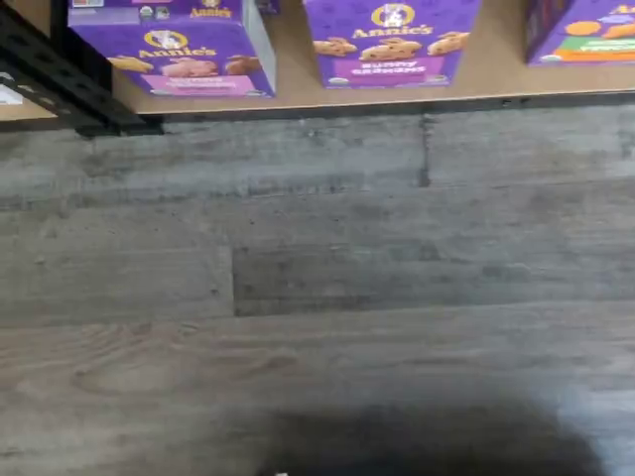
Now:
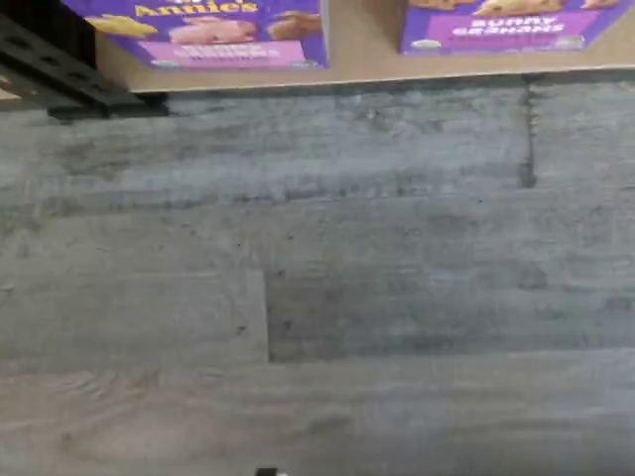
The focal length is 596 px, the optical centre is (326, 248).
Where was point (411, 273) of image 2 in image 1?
[340, 249]
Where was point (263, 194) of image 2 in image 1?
[232, 191]
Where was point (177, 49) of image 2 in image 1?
[167, 80]
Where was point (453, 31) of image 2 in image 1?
[352, 71]
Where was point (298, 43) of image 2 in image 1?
[246, 77]
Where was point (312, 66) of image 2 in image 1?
[262, 96]
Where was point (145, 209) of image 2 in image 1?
[144, 202]
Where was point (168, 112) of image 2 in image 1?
[163, 131]
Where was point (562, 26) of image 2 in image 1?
[423, 67]
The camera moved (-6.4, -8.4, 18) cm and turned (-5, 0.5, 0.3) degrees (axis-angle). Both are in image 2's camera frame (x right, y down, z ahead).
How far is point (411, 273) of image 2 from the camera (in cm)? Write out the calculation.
Match in image 1: (340, 249)
Lens distortion: small
With the camera's turn undone = (340, 249) rotated by (5, -0.5, -0.3) degrees = (335, 197)
Disparity in x = 335 - 411 = -76 px
Pixels from centre = 335 - 326 = 9 px
Depth = (focal length * move right - pixels from centre * move ahead) / disparity = (596 * (-6.4) - 9 * 18) / (-76) = (-3814.4 - 162) / (-76) = -3976.4 / (-76) = 52.3 cm
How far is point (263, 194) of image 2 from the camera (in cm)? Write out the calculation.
Match in image 1: (232, 191)
Lens distortion: small
With the camera's turn undone = (232, 191) rotated by (5, -0.5, -0.3) degrees = (225, 138)
Disparity in y = 138 - 194 = -56 px
Pixels from centre = 138 - 248 = -110 px
Depth = (focal length * move down - pixels from centre * move ahead) / disparity = (596 * (-8.4) - (-110) * 18) / (-56) = (-5006.4 - (-1980)) / (-56) = -3026.4 / (-56) = 54.0 cm
